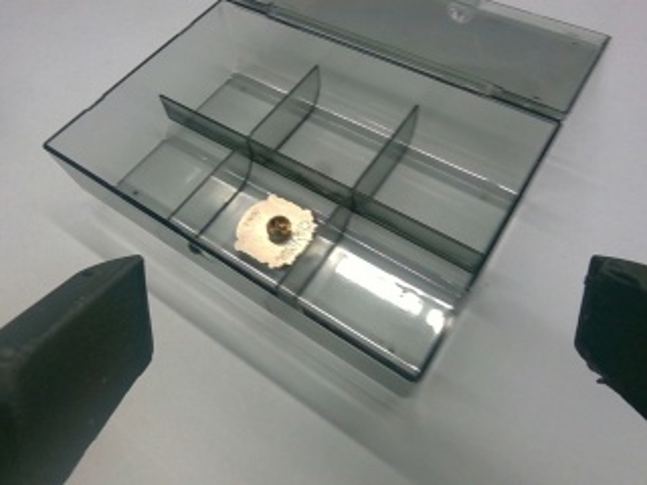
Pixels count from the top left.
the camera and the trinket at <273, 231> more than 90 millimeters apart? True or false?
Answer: true
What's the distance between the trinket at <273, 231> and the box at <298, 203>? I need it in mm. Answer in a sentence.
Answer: distance from the trinket at <273, 231> to the box at <298, 203> is roughly 21 millimeters
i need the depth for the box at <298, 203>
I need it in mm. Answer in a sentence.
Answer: In this image, the depth of the box at <298, 203> is roughly 214 millimeters.
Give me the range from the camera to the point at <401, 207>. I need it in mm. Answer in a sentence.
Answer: Looking through the camera, the point at <401, 207> is about 211 millimeters away.
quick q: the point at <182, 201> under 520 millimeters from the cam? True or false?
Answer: true
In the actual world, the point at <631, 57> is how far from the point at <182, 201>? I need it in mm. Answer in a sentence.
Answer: The estimated distance from the point at <182, 201> to the point at <631, 57> is 264 millimeters.
